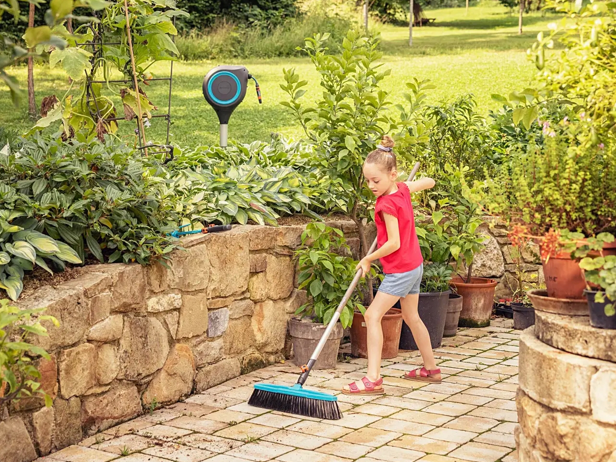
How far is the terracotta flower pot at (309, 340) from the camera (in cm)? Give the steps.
Endpoints: (289, 331), (343, 331)
Real span ≈ 31.0 cm
Span in the image = 343 - 289 = 54 px
Focal length ≈ 910 px
Depth = focal length × real span / span in the image = 910 × 31.0 / 54 = 522.4 cm
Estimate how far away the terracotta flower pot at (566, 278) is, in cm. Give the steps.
Endpoints: (564, 251), (564, 298)
Real span ≈ 17.0 cm
Span in the image = 298 - 251 = 47 px
Depth = focal length × real span / span in the image = 910 × 17.0 / 47 = 329.1 cm
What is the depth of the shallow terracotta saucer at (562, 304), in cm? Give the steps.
Endpoints: (528, 297), (588, 309)
Real span ≈ 22.3 cm
Span in the image = √((588 - 528)² + (309 - 297)²) = 61 px
Depth = focal length × real span / span in the image = 910 × 22.3 / 61 = 332.7 cm
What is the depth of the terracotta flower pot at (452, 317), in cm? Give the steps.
Endpoints: (456, 293), (449, 337)
Real span ≈ 29.3 cm
Span in the image = √((456 - 449)² + (337 - 293)²) = 45 px
Depth = focal length × real span / span in the image = 910 × 29.3 / 45 = 592.5 cm
